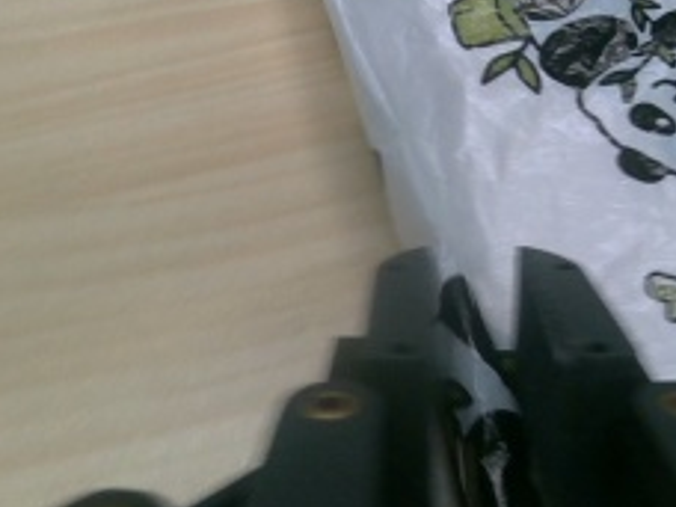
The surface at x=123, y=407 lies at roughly 11.5 centimeters from the camera.
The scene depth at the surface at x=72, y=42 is 15.9 centimeters.
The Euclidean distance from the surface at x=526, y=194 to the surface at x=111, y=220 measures 8.1 centimeters.
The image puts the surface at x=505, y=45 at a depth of 14.4 centimeters.
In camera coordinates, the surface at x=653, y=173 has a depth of 12.1 centimeters.
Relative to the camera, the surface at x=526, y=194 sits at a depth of 11.8 centimeters.
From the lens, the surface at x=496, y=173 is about 12.1 centimeters away.
